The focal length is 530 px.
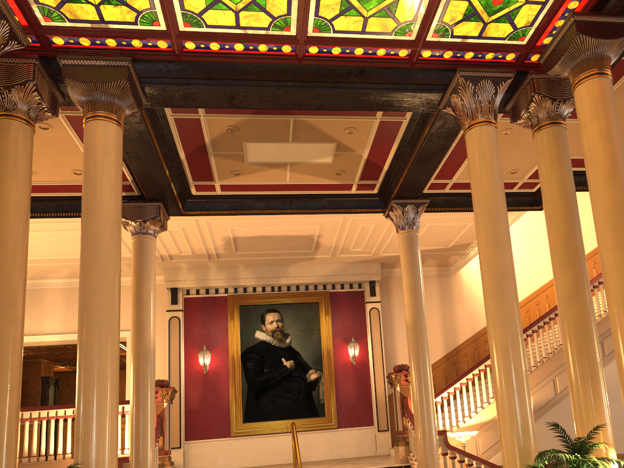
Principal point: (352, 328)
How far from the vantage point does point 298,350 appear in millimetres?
13107

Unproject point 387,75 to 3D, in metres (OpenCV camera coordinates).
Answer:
(0.34, -2.83, 5.93)

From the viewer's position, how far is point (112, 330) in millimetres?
4810

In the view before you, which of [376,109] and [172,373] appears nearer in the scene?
[376,109]

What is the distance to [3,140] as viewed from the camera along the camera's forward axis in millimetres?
4920

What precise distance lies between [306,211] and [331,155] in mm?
1485

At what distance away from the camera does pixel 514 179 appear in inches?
359

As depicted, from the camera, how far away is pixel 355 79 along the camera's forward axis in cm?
587

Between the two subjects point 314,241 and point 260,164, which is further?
point 314,241

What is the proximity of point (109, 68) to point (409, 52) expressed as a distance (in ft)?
10.0

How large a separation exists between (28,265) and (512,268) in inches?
422

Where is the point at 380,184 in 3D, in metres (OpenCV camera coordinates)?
(0.42, -2.41, 8.88)

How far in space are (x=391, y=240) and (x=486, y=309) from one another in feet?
22.1

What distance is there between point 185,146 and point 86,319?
3.51 meters

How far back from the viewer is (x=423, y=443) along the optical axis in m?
8.21

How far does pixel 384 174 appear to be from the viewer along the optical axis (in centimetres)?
850

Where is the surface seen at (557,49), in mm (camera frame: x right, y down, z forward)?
(1998, -2787, 5286)

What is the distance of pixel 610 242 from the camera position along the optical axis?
15.8ft

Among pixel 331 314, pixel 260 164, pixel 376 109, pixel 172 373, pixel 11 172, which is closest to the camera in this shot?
pixel 11 172

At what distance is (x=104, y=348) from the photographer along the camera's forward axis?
4724mm

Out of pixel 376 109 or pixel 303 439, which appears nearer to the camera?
pixel 376 109

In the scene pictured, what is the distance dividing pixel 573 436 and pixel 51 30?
9.98 meters

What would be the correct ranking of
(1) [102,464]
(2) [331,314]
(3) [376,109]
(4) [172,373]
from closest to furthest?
(1) [102,464] → (3) [376,109] → (4) [172,373] → (2) [331,314]
